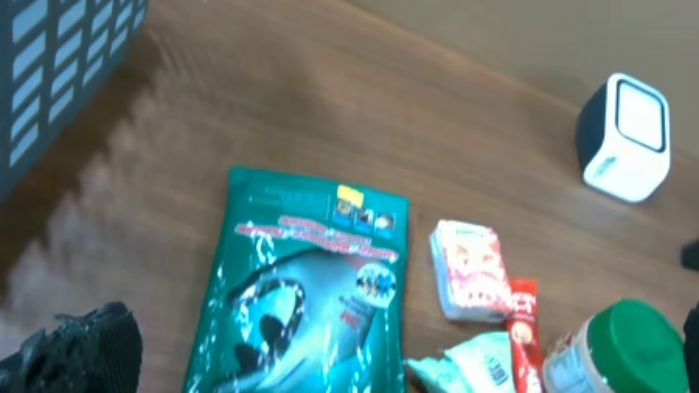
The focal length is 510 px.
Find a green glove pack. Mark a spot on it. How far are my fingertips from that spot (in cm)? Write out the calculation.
Where the fingertips would meet: pixel (418, 330), depth ≈ 9.5 cm
Green glove pack: pixel (295, 353), depth ≈ 29.7 cm
Forward = object depth − fingertip depth = 29.7 − 9.5 = 20.2 cm
Right of the fingertips ≈ -7.4 cm
Down from the fingertips ≈ 8.6 cm
Straight-line distance = √(forward² + right² + down²) = √(20.2² + (-7.4)² + 8.6²) = 23.2 cm
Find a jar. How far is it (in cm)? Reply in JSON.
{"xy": [614, 365], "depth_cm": 31.5}
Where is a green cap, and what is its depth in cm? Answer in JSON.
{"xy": [634, 339], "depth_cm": 32.6}
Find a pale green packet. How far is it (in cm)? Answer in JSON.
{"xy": [465, 378], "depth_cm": 31.4}
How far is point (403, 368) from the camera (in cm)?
31.7
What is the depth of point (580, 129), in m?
0.61
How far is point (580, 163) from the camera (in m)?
0.60
